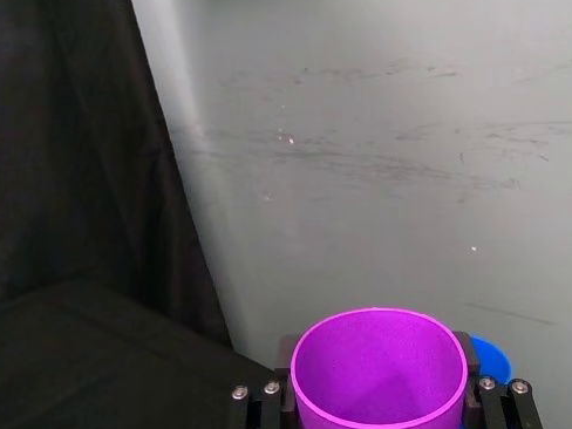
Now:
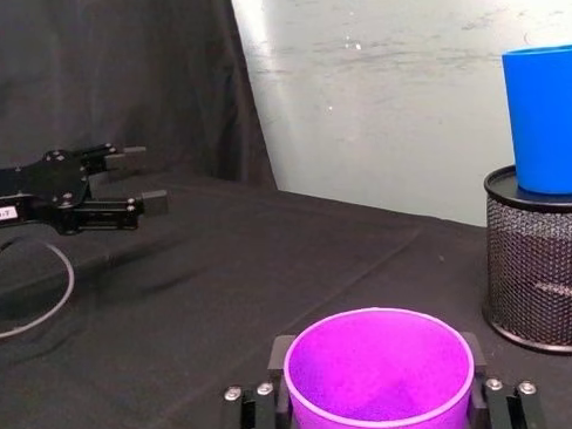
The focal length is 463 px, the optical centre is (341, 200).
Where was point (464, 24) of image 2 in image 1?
[398, 133]
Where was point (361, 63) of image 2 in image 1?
[296, 159]
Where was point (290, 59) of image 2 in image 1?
[223, 143]
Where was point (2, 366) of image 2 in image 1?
out of view
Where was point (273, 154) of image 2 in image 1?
[212, 236]
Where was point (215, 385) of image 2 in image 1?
out of view
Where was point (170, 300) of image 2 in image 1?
out of view
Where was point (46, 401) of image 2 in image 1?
out of view
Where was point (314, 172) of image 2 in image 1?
[254, 261]
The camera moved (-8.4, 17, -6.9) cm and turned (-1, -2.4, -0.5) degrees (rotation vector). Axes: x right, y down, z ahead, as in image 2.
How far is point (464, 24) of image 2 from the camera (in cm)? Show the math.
Same point in image 1: (398, 133)
Lens distortion: small
With the camera's turn undone = (398, 133) rotated by (1, 2.4, 0.5) degrees = (419, 125)
Shift in y = 125 - 24 = 101 px
Pixels from centre = 125 - 200 = -75 px
Depth = (focal length · move down - pixels from centre · move ahead) / shift = (463 · 17 - (-75) · (-6.9)) / 101 = (7871 - 517.5) / 101 = 7353.5 / 101 = 72.8 cm
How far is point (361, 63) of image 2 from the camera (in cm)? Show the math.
Same point in image 1: (296, 159)
Lens distortion: small
With the camera's turn undone = (296, 159) rotated by (1, 2.4, 0.5) degrees = (316, 151)
Shift in y = 151 - 63 = 88 px
Pixels from centre = 151 - 200 = -49 px
Depth = (focal length · move down - pixels from centre · move ahead) / shift = (463 · 17 - (-49) · (-6.9)) / 88 = (7871 - 338.1) / 88 = 7532.9 / 88 = 85.6 cm
